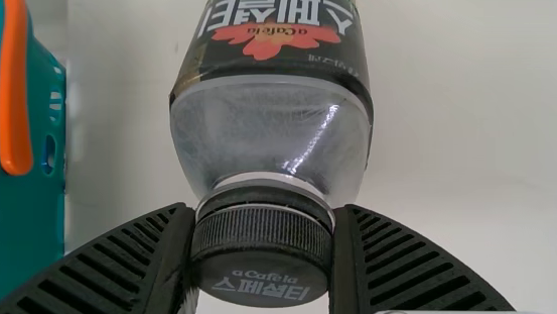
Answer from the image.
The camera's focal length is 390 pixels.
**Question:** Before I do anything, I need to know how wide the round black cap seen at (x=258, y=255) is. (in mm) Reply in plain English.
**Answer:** Side to side, the width of the round black cap seen at (x=258, y=255) is about 36 mm.

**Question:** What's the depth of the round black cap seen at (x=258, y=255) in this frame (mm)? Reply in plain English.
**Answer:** The round black cap seen at (x=258, y=255) has a depth from the camera of 98 mm.

